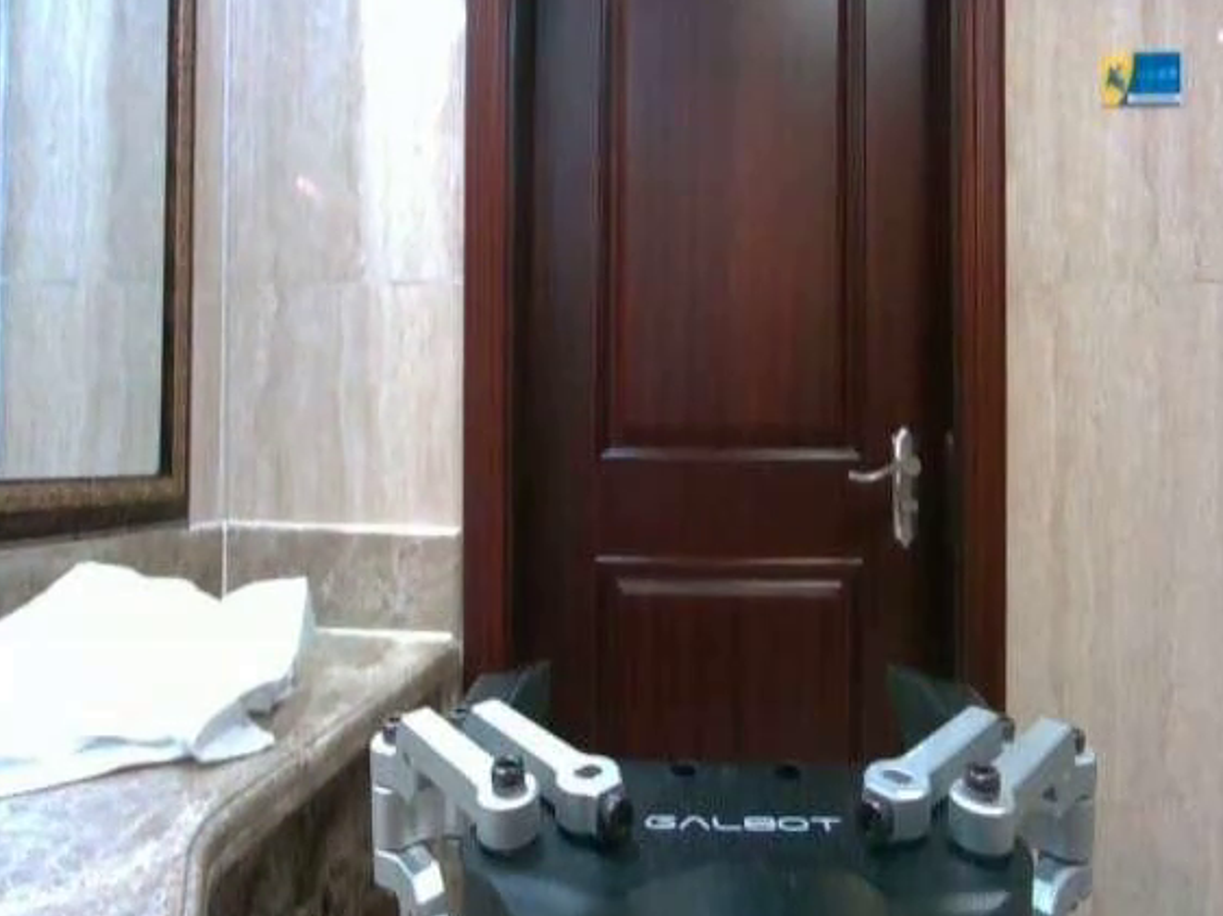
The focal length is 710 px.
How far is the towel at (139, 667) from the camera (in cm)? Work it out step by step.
True span ≈ 17.6 cm
Endpoints: (123, 567), (155, 762)
Span in pixels = √((155 - 123)² + (762 - 567)²) = 198 px
Distance = focal length · true span / span in pixels = 710 · 17.6 / 198 = 63.1 cm
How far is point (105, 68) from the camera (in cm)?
112.9
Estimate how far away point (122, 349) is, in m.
1.121
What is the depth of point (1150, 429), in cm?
107.7
